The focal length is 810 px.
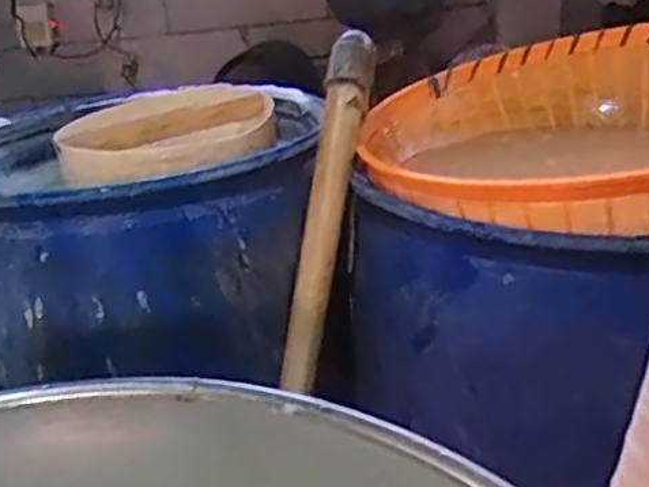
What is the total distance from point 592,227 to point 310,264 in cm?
31.8

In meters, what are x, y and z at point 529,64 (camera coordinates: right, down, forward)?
(0.301, -0.266, 1.235)

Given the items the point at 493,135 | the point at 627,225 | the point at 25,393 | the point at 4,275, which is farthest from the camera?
the point at 493,135

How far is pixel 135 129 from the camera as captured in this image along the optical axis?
39.29 inches

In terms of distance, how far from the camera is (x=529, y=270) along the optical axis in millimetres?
801

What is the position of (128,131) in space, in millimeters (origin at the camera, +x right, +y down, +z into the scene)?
(-248, -142, 998)

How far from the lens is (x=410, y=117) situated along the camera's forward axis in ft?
3.843

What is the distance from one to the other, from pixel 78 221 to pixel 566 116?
0.753 metres

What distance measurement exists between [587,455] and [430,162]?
0.483 m

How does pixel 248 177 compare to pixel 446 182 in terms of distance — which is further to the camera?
pixel 248 177

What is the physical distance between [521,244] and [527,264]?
2.0cm

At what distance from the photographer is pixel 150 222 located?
0.865 metres

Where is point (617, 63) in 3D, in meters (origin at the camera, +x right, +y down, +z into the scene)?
(0.414, -0.259, 1.207)

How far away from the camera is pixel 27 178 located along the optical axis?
4.051 feet

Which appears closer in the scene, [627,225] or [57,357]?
[627,225]

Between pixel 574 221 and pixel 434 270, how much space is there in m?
0.157

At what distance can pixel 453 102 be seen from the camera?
47.80 inches

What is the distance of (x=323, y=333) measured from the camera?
97.4 cm

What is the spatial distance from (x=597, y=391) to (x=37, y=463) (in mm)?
535

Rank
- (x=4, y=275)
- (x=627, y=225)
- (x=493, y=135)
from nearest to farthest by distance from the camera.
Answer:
(x=627, y=225) < (x=4, y=275) < (x=493, y=135)

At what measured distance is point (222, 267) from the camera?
91.7cm

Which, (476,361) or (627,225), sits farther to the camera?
(476,361)

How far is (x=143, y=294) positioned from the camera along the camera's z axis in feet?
2.901
